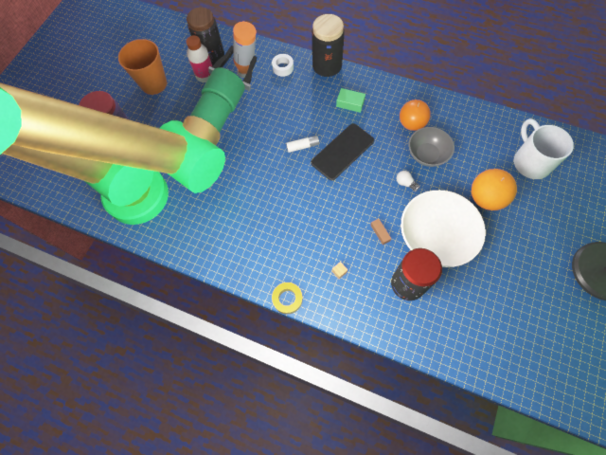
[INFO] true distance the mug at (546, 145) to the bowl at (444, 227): 11.3 in
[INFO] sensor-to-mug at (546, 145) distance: 34.4 in
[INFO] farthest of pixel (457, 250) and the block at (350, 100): the block at (350, 100)
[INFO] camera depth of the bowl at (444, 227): 32.9 in
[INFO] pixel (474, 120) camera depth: 36.6 in
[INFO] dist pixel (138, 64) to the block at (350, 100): 19.7 in
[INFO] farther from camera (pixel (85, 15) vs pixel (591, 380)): pixel (85, 15)
